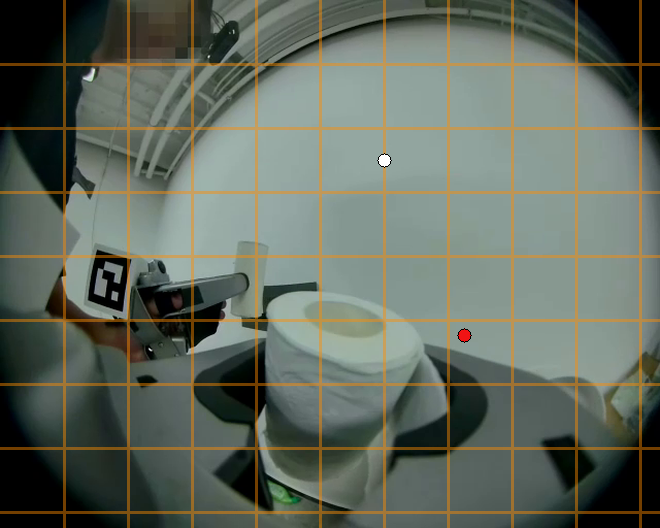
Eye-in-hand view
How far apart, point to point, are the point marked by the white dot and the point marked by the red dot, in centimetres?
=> 37.3
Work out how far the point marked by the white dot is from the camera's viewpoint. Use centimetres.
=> 28.8
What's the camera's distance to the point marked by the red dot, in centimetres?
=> 20.4
